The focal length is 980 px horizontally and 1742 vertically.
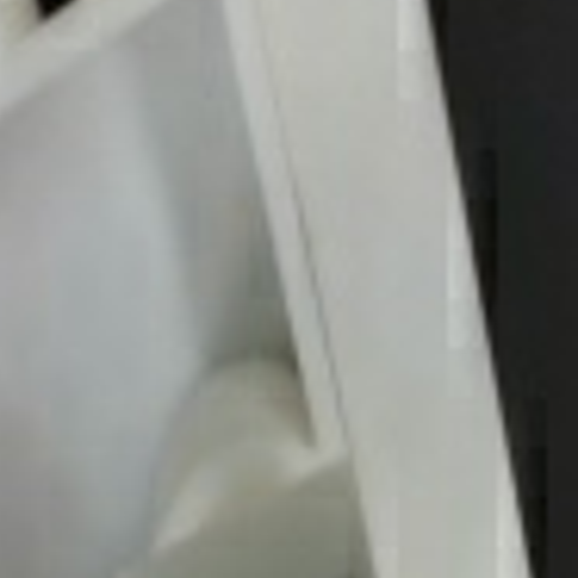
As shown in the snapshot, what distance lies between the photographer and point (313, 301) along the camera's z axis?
13.3 centimetres

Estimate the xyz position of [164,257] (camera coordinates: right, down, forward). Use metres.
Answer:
(-0.020, -0.003, 0.158)

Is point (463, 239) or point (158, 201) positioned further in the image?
point (158, 201)

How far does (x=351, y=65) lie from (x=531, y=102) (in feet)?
0.146

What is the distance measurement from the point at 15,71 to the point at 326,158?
0.041 metres

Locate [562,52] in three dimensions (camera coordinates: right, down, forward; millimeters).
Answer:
(44, -21, 161)

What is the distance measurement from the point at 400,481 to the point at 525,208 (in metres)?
0.042

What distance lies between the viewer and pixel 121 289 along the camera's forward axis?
0.519 feet

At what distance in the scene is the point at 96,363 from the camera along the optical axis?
0.159 metres

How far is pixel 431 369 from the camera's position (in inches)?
5.31

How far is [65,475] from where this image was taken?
0.529 ft

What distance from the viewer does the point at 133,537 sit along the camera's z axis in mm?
163

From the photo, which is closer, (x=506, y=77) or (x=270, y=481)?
(x=270, y=481)

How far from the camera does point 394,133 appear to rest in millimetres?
131

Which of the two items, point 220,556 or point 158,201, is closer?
point 220,556

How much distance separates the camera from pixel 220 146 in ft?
0.515

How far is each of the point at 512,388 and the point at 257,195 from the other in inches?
1.85

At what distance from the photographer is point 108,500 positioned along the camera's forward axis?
16.2 cm

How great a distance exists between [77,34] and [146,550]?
0.183 ft

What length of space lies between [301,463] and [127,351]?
39mm

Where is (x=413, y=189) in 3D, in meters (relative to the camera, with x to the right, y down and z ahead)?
(0.017, -0.007, 0.132)
